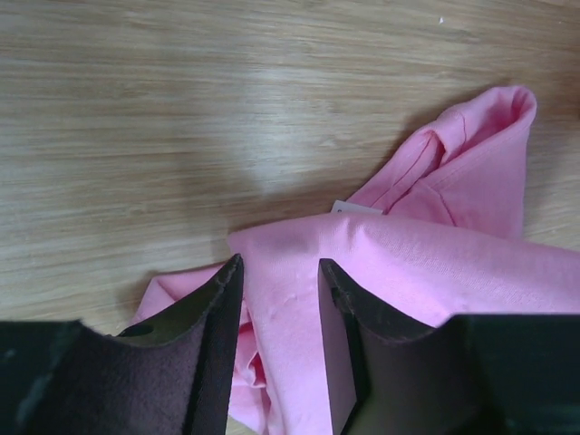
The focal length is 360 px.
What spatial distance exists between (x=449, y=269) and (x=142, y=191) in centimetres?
13.4

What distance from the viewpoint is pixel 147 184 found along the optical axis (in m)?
0.14

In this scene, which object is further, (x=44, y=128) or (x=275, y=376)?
(x=275, y=376)

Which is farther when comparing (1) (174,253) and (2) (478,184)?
(2) (478,184)

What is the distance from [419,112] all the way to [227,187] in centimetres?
10.4

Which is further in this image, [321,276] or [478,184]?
[478,184]

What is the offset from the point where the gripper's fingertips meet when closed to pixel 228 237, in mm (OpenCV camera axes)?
(-25, -10, 15)

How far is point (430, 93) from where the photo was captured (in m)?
0.18

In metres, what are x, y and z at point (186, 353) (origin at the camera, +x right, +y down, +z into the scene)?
(-0.018, 0.023, 0.061)

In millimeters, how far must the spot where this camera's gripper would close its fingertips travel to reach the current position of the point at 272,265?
9

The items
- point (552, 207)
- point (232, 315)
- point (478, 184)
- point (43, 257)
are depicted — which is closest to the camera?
point (232, 315)

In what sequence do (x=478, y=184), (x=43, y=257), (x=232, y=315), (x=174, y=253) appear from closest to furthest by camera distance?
(x=232, y=315), (x=43, y=257), (x=174, y=253), (x=478, y=184)

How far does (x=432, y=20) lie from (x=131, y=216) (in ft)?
0.52

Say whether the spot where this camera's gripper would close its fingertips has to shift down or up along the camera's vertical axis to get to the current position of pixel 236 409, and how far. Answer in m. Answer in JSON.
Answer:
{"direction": "down", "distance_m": 0.088}

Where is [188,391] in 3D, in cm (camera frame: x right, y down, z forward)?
(-1.8, 3.1, 6.3)

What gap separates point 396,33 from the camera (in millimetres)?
156

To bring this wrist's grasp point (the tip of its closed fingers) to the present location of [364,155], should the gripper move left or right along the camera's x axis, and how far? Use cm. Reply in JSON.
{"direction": "right", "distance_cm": 4.0}

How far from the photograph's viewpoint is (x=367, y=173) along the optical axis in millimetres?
184

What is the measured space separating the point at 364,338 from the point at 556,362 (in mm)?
38

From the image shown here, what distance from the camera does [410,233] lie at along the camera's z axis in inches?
6.47

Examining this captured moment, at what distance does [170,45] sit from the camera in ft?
0.40

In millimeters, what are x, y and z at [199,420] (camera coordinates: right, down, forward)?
(-19, 42, 73)

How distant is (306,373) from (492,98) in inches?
6.89

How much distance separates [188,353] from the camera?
0.06 meters

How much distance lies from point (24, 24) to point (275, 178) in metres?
0.10

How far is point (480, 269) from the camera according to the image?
15.4 centimetres

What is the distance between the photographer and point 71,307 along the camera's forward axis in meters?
0.15
